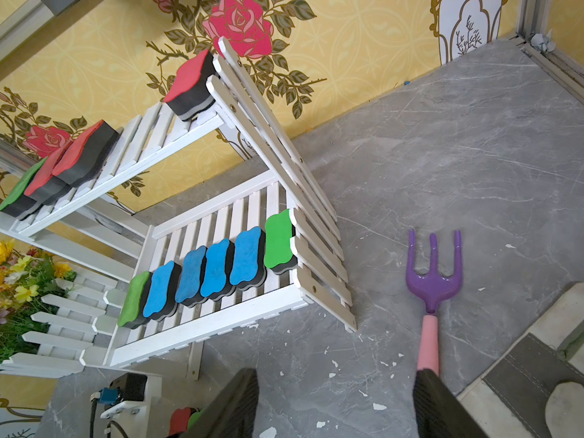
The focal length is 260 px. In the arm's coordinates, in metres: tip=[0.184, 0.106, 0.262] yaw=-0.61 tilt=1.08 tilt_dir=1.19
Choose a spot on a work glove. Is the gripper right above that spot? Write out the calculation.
Work glove: at (574, 387)
Spot straight below the gripper: (419, 406)
Gap right in the picture ≈ 0.146 m
Gap up in the picture ≈ 0.013 m
Picture right, in the arm's axes = (cos(yaw), sin(yaw)) = (cos(-0.61), sin(-0.61)) = (0.820, -0.573)
Picture up, in the arm's axes = (-sin(yaw), cos(yaw)) = (0.573, 0.820)
Move = gap right · picture right + gap up · picture up = 0.146 · (0.820, -0.573) + 0.013 · (0.573, 0.820) = (0.127, -0.073) m
New position = tip + move = (0.184, 0.106) + (0.127, -0.073) = (0.311, 0.033) m
Length of the move = √(0.127² + (-0.073)²) = 0.146 m
Lined up (within 0.02 m)? 0.146 ≥ 0.02, so no
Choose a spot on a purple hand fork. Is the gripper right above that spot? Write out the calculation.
Purple hand fork: at (434, 273)
Spot straight below the gripper: (419, 406)
Gap right in the picture ≈ 0.044 m
Gap up in the picture ≈ 0.143 m
Picture right, in the arm's axes = (cos(yaw), sin(yaw)) = (cos(-0.61), sin(-0.61)) = (0.820, -0.573)
Picture up, in the arm's axes = (-sin(yaw), cos(yaw)) = (0.573, 0.820)
Move = gap right · picture right + gap up · picture up = 0.044 · (0.820, -0.573) + 0.143 · (0.573, 0.820) = (0.118, 0.092) m
New position = tip + move = (0.184, 0.106) + (0.118, 0.092) = (0.302, 0.198) m
Length of the move = √(0.118² + 0.092²) = 0.150 m
Lined up (within 0.02 m)? 0.150 ≥ 0.02, so no
